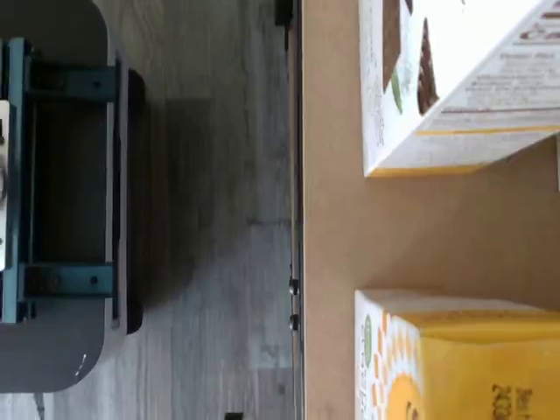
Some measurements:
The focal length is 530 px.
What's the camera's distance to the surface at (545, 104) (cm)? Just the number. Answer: 13.6
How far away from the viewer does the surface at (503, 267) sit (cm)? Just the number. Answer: 25.4
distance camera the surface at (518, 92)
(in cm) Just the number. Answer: 12.5
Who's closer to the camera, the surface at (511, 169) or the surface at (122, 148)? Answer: surface at (511, 169)
